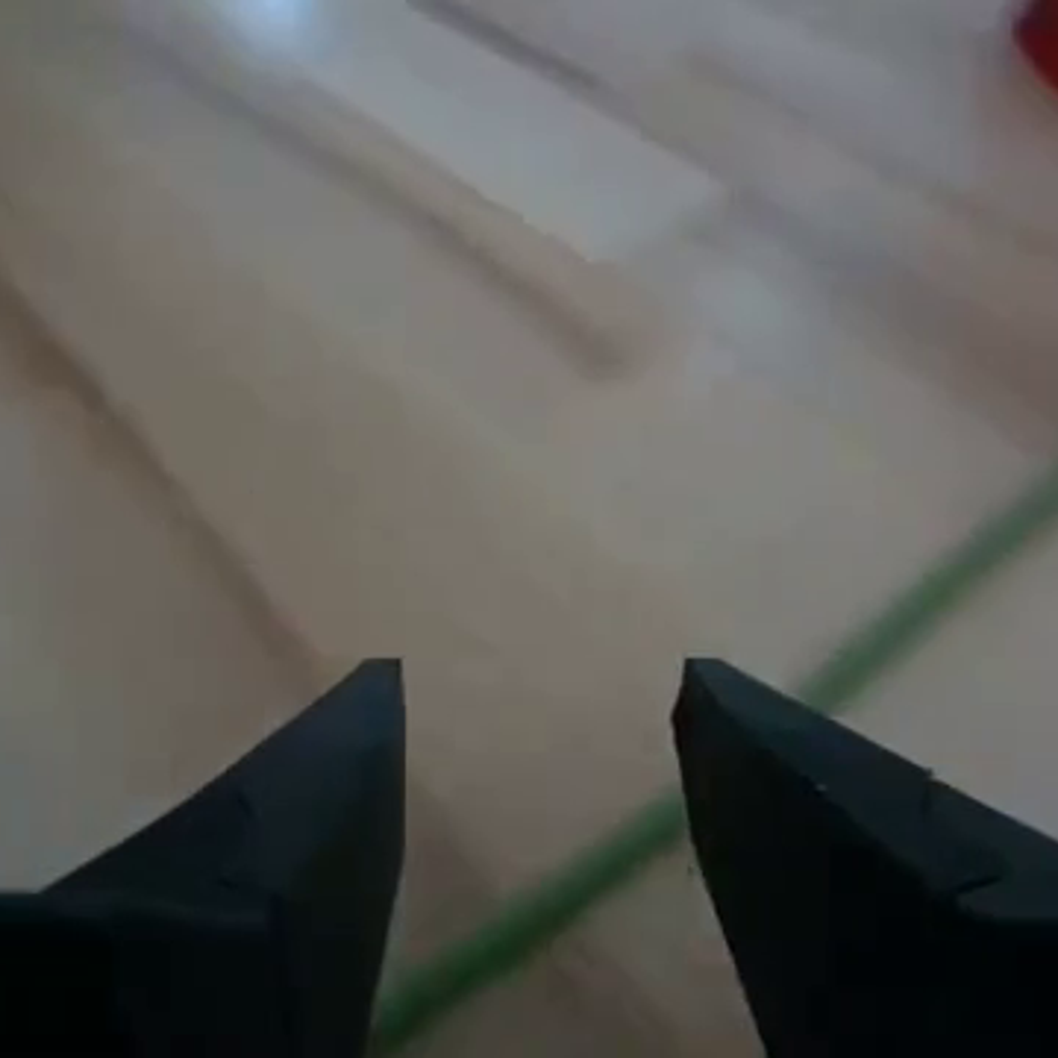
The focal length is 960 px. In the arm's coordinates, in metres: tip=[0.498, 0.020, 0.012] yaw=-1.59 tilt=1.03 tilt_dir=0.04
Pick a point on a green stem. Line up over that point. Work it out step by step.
Green stem: at (495, 950)
Spot straight below the gripper: (557, 790)
Offset right in the image ≈ -0.009 m
Offset up in the image ≈ -0.020 m
Image right, in the arm's axes = (cos(yaw), sin(yaw)) = (cos(-1.59), sin(-1.59)) = (-0.019, -1.000)
Image up, in the arm's axes = (-sin(yaw), cos(yaw)) = (1.000, -0.019)
Move = offset right × image right + offset up × image up = -0.009 × (-0.019, -1.000) + (-0.020) × (1.000, -0.019) = (-0.020, 0.009) m
Target = tip + move = (0.498, 0.020) + (-0.020, 0.009) = (0.478, 0.029) m
Distance to move = √((-0.020)² + 0.009²) = 0.022 m
Lined up to begin with (within 0.02 m)? 0.022 ≥ 0.02, so no
